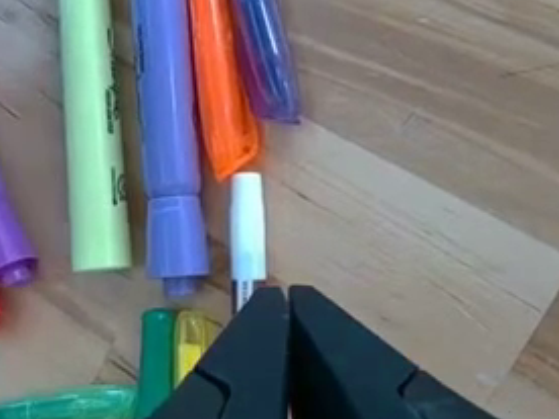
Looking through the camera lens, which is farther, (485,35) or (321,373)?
(485,35)

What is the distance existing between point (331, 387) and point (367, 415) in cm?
1.0

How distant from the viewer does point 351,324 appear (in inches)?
3.54

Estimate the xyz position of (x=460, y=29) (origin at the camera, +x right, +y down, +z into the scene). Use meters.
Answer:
(0.047, -0.048, 0.177)

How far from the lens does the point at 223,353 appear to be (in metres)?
0.079

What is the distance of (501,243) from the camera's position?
0.561 ft

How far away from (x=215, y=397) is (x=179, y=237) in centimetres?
12.1

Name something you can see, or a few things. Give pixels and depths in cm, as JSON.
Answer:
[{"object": "green marker", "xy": [39, 413], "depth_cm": 20.9}]

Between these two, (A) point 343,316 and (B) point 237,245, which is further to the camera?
(B) point 237,245

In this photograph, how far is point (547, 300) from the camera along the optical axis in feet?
0.547

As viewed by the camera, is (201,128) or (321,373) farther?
(201,128)

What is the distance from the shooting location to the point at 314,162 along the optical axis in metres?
0.189

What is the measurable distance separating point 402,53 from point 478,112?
0.086 ft

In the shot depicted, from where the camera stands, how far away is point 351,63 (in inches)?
7.34

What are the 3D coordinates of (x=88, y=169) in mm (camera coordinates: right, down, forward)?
(-58, -12, 195)

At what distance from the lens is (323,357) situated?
7.9cm

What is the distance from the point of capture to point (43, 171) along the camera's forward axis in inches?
8.70

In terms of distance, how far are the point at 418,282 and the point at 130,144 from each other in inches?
3.82
